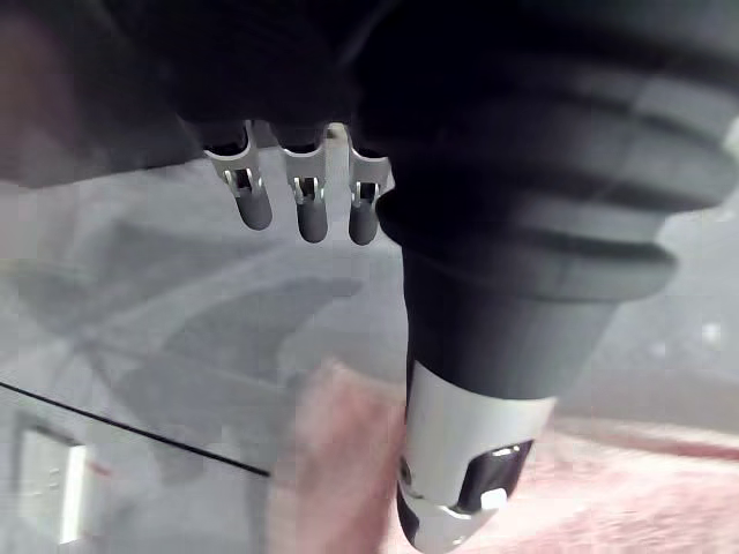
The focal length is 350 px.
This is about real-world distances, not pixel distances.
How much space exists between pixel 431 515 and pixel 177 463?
0.714 ft

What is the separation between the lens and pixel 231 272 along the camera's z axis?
23.9 centimetres

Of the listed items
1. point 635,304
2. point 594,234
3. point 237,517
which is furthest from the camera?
point 237,517

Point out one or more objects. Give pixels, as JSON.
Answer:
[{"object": "pink towel", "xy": [345, 463]}]

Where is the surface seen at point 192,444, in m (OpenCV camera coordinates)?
(-0.123, 0.105, 0.231)

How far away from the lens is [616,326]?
144 millimetres

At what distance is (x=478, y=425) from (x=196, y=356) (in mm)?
224

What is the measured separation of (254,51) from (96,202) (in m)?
0.323

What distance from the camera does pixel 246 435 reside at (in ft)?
0.712

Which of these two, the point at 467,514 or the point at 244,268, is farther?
the point at 244,268

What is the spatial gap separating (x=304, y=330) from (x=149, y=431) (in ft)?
0.469

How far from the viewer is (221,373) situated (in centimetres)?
23.0

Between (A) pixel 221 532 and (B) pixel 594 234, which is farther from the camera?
(A) pixel 221 532

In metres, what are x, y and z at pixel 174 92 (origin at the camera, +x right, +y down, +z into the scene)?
(-0.045, -0.043, 0.077)

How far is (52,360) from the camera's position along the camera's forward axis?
290mm

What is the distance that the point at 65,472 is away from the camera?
26.9 centimetres

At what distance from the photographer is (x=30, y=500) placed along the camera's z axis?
0.915ft

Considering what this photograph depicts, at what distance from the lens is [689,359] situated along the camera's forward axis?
0.137 m
